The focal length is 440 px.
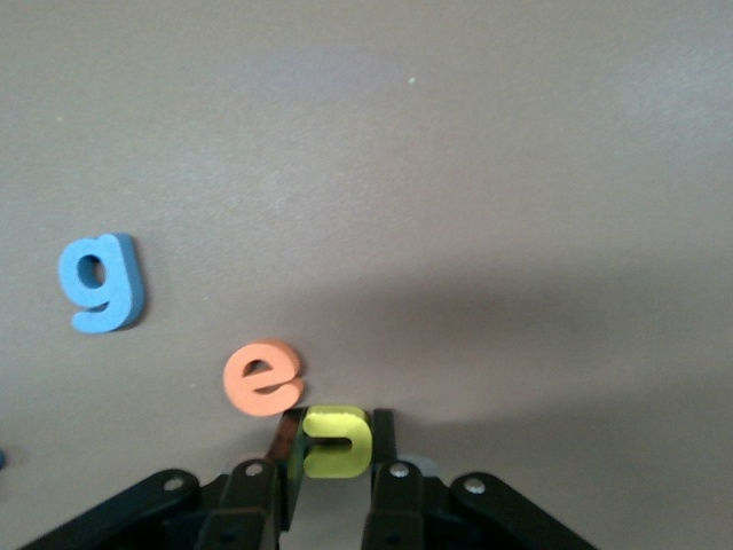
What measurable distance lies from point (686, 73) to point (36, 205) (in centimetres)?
23.0

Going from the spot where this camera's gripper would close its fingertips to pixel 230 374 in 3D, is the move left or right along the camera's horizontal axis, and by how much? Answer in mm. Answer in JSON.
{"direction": "left", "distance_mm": 36}

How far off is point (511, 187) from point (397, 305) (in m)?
0.06

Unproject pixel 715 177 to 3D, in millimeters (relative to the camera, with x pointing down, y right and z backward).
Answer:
(-34, 117, -149)

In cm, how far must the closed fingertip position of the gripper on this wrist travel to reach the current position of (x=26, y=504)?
11.9

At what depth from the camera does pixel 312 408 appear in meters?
0.16

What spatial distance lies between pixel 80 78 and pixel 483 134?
14.2cm

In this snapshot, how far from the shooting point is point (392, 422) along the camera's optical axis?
14.9 centimetres

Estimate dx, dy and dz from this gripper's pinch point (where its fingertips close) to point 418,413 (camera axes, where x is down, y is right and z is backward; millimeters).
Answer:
(-12, 28, 7)

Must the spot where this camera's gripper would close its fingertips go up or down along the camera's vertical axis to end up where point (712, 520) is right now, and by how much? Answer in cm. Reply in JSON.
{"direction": "down", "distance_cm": 2.6}

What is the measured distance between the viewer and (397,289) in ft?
0.51

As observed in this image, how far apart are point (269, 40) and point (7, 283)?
0.13 meters

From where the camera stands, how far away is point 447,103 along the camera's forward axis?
150 millimetres

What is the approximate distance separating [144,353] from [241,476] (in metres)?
0.07

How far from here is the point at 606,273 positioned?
5.97 inches

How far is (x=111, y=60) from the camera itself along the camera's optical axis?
6.06 inches

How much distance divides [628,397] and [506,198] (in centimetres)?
8.1

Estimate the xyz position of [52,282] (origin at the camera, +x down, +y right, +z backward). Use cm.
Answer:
(0.2, -11.5, -15.9)

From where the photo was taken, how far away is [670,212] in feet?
0.49

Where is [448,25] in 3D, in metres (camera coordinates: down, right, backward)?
(-0.085, 0.027, -0.149)

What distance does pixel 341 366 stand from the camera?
0.16 meters

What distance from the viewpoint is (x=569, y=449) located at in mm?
156
